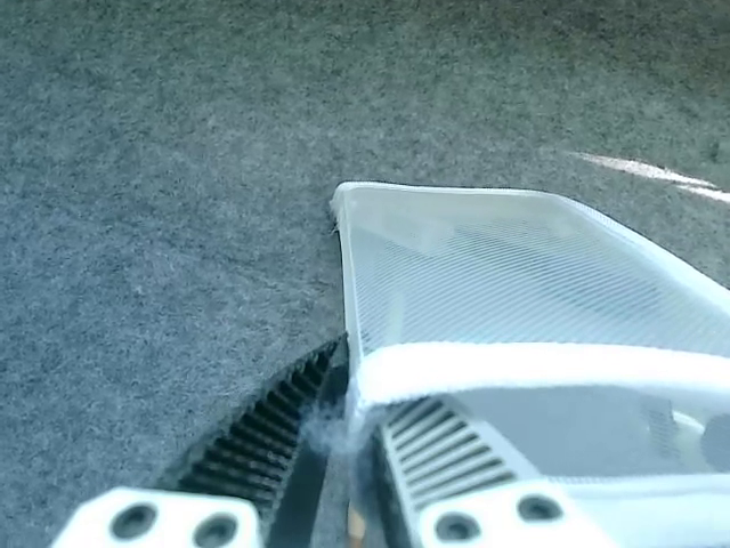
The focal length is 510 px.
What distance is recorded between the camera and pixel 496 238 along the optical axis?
0.264 meters

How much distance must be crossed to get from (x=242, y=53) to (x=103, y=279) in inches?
6.25

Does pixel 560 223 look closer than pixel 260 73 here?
Yes

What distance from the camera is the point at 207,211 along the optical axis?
28.6cm

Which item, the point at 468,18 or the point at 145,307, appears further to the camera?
the point at 468,18

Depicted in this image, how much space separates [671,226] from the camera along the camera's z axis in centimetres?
28.5

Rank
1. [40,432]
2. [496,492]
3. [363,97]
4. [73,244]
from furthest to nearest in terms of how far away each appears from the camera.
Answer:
[363,97] > [73,244] > [40,432] > [496,492]

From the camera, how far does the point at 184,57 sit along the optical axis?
12.51 inches

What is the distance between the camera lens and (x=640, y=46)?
32.3cm

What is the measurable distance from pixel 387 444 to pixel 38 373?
0.234 meters

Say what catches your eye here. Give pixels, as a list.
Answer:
- mesh pouch (514,274)

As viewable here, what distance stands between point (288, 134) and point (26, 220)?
0.151 meters

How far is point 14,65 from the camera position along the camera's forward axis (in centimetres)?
31.5

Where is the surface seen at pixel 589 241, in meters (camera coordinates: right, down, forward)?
(0.115, -0.016, 0.264)

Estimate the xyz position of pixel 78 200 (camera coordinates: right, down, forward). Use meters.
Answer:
(-0.159, -0.040, 0.288)

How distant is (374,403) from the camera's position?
103 millimetres

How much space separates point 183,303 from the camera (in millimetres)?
270

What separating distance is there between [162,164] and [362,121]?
0.117 metres
